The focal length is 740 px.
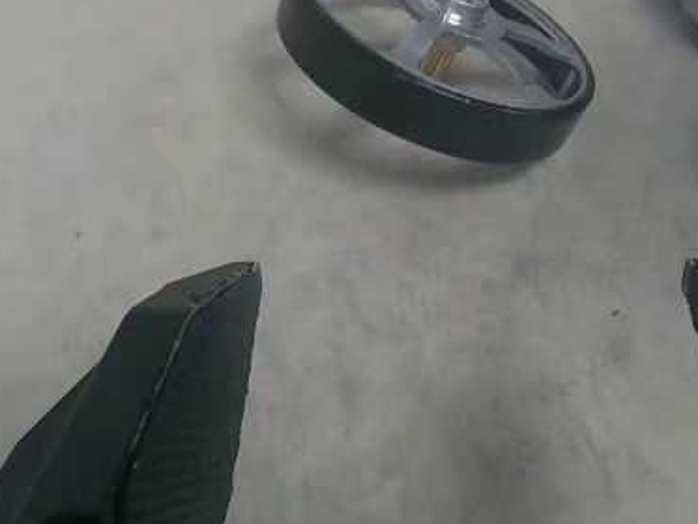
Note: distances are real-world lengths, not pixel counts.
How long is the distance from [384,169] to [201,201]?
3.6 centimetres

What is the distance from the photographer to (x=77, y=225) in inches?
5.28

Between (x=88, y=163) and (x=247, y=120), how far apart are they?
3.2cm

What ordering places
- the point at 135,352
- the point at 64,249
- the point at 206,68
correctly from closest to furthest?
the point at 135,352 → the point at 64,249 → the point at 206,68

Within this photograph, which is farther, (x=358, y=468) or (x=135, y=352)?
(x=358, y=468)

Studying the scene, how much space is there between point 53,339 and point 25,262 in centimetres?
1.7

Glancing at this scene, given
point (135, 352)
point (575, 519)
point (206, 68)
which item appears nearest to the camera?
point (135, 352)

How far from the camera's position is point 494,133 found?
130 mm

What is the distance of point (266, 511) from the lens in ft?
0.341

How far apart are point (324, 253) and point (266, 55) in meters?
0.057

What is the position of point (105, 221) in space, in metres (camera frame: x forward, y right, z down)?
(0.135, -0.044, -0.007)

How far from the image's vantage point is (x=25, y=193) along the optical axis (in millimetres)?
138

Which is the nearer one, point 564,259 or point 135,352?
point 135,352

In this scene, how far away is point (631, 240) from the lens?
0.142 metres

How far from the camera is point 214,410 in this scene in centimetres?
8.4

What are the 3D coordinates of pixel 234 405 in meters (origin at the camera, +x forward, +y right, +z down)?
(0.097, -0.015, 0.018)

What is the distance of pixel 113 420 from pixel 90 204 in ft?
0.270

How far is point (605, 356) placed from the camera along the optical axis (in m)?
0.124

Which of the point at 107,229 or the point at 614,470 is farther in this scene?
the point at 107,229

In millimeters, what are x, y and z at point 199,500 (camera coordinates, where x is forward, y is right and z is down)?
(77, -15, 24)

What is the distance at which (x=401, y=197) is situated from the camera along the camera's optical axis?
14.4cm

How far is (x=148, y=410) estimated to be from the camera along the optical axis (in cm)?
6.4

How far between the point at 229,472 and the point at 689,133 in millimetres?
127
